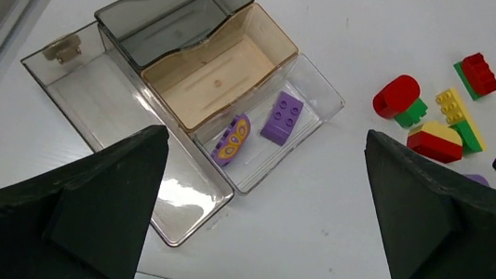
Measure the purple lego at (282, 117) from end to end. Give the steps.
Real span ≈ 6.0 cm
Edge pixels: (271, 140), (293, 96)
Apparent span = √((293 - 271)² + (140 - 96)²) = 49 px
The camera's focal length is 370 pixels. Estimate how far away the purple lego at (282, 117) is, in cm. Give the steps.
Depth = focal length × real span / apparent span = 370 × 6.0 / 49 = 45.3 cm
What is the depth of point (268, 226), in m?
0.409
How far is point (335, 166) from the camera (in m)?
0.456
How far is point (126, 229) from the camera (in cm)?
11.1
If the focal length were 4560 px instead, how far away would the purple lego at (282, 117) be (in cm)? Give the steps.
Depth = focal length × real span / apparent span = 4560 × 6.0 / 49 = 558.4 cm
